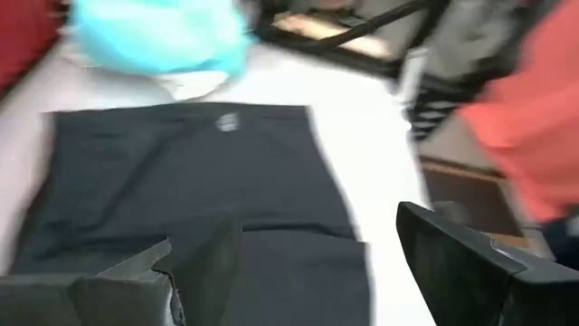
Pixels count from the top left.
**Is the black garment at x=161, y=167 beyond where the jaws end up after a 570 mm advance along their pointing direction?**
No.

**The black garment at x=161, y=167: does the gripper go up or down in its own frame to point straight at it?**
down

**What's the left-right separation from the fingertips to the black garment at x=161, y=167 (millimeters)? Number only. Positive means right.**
-208

